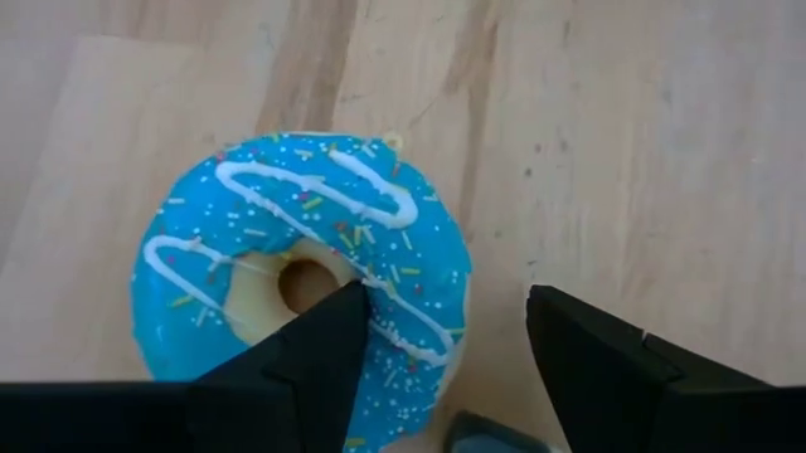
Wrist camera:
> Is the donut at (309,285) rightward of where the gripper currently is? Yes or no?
no
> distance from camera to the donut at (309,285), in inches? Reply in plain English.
The scene depth at the donut at (309,285) is 4.5 in.
